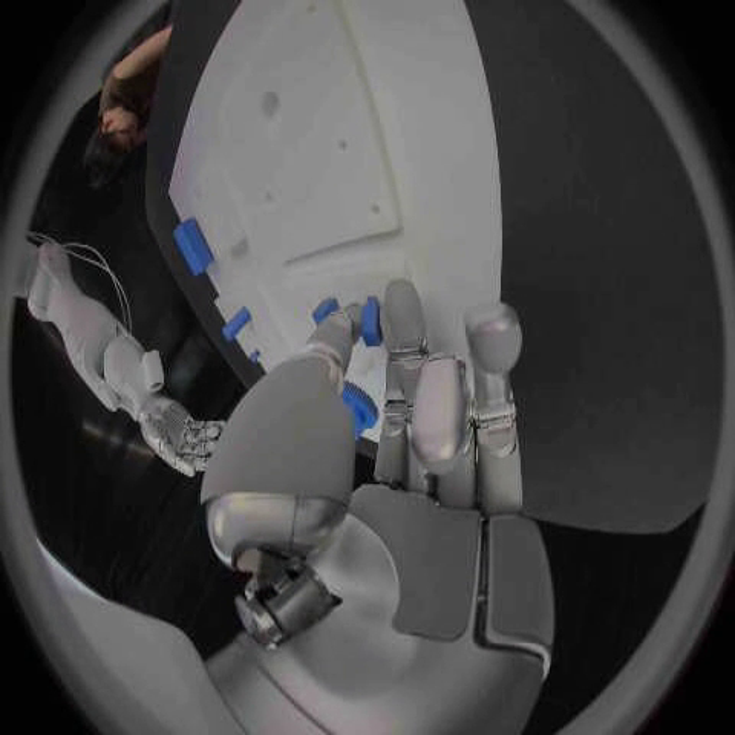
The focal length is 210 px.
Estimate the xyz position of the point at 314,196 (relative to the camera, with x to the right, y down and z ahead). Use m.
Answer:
(-0.035, -0.085, 0.111)

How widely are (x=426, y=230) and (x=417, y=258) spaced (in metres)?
0.015

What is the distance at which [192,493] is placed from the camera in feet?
2.776

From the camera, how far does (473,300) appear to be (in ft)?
0.378

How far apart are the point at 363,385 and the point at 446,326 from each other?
4.47 inches

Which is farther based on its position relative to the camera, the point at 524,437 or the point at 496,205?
the point at 524,437

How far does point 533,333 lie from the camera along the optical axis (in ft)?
0.354

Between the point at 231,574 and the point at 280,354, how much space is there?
85.4cm

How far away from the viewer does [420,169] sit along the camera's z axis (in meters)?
0.086

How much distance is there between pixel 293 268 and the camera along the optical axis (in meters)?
0.170

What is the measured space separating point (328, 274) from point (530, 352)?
14.9cm

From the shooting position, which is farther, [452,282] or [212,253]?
[212,253]

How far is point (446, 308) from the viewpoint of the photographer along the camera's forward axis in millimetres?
128

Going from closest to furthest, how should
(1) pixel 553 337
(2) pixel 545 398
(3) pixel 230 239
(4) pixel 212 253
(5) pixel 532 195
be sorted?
(5) pixel 532 195 → (1) pixel 553 337 → (2) pixel 545 398 → (3) pixel 230 239 → (4) pixel 212 253

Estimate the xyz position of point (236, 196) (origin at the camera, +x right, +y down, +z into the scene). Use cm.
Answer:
(-12.2, -12.5, 14.4)

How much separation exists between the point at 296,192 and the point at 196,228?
0.676 ft

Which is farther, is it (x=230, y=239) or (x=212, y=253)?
(x=212, y=253)

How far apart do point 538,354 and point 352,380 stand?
6.91 inches

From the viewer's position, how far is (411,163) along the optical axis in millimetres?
86

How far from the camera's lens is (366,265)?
13.1 cm

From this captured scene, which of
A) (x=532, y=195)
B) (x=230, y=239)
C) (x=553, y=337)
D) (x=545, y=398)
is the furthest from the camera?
(x=230, y=239)

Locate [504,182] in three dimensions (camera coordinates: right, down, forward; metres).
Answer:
(0.064, -0.071, 0.073)

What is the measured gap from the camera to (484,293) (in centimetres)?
10.9
